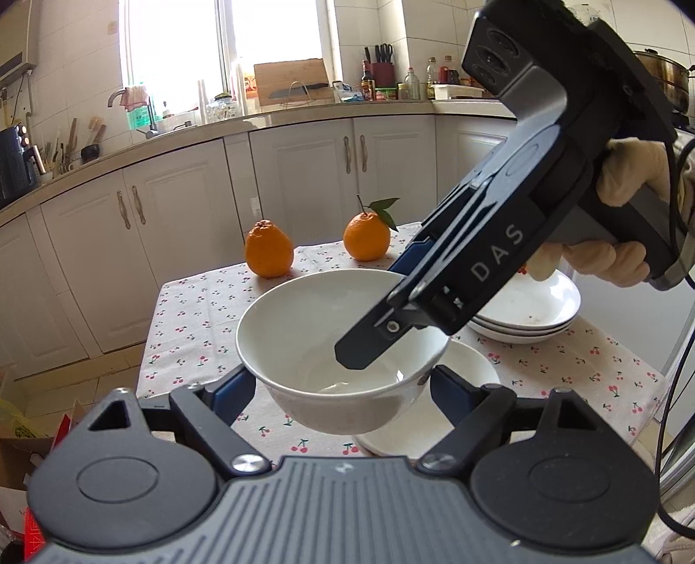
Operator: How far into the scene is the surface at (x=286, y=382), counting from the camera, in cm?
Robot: 16.7 centimeters.
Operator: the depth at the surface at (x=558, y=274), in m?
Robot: Roughly 0.378 meters from the viewpoint.
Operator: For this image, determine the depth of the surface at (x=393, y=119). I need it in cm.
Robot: Maybe 112.8 centimeters.
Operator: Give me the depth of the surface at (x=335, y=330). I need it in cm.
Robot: The camera is 19.6 centimeters from the surface at (x=335, y=330).
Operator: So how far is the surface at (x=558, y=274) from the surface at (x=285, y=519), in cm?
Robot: Looks like 46.0 centimeters.
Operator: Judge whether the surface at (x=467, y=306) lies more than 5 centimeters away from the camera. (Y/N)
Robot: Y
